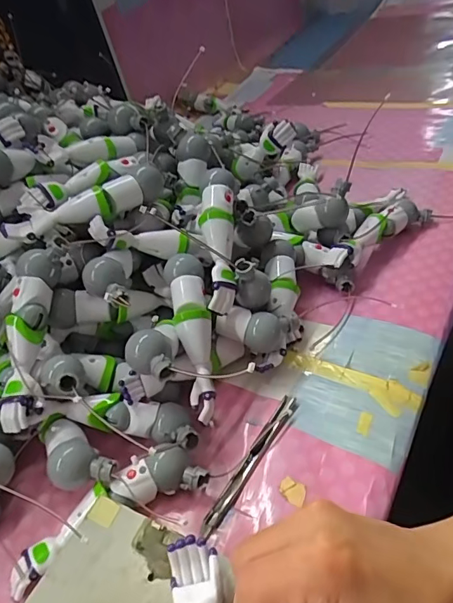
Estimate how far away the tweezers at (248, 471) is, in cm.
38.0
